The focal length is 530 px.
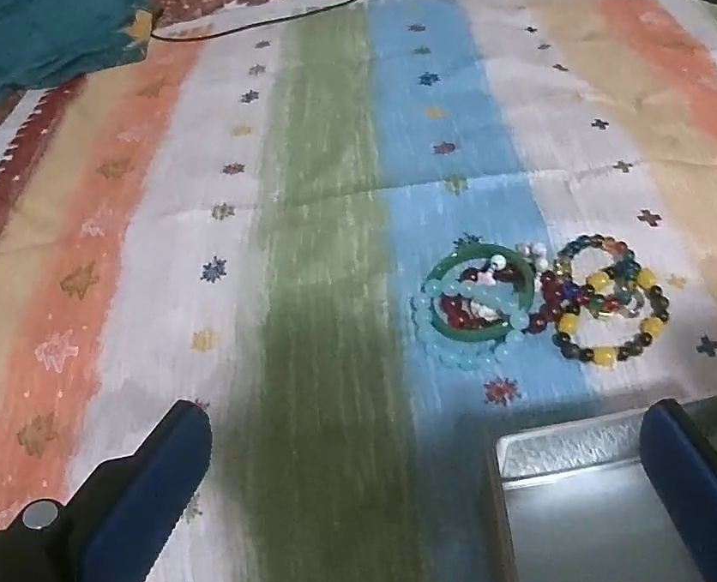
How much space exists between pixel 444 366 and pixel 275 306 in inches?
4.83

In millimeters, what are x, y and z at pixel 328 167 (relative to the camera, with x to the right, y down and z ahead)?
(-27, -106, 446)

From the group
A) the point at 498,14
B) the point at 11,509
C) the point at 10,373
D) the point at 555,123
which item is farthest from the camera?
the point at 498,14

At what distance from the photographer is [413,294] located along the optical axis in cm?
35.4

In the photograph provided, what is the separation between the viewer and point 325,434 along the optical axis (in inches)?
11.67

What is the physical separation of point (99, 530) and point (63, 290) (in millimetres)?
391

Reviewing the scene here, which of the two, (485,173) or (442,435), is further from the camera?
(485,173)

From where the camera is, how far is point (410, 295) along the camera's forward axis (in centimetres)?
35.4

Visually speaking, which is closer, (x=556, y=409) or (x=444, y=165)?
(x=556, y=409)

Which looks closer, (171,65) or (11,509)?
(11,509)

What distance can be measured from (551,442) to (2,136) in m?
0.740

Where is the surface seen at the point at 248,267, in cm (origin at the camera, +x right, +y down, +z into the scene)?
(-8.2, -1.6, 38.4)

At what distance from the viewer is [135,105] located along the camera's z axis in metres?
0.562

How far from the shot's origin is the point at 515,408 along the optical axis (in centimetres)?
29.5

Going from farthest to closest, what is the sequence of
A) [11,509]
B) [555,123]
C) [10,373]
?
[555,123]
[10,373]
[11,509]

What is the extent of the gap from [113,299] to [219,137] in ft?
0.655

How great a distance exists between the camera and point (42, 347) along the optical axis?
1.191 ft

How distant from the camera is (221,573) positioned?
0.821ft

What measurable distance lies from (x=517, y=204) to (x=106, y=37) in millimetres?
662

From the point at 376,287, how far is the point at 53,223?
0.333 metres

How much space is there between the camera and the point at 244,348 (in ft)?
1.118

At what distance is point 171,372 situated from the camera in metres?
0.336

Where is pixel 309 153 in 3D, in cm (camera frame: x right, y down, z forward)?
(-4.6, -12.3, 46.1)
